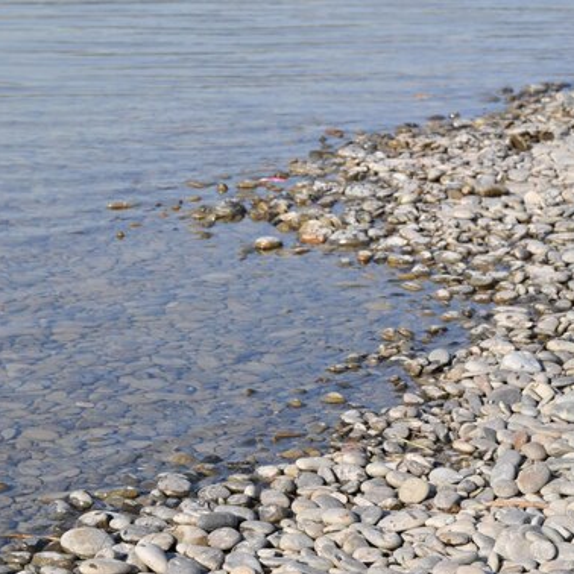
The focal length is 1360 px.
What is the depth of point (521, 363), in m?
9.430
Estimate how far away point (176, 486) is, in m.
8.070
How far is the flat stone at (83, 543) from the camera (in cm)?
730.1
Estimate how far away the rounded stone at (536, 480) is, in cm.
753.1
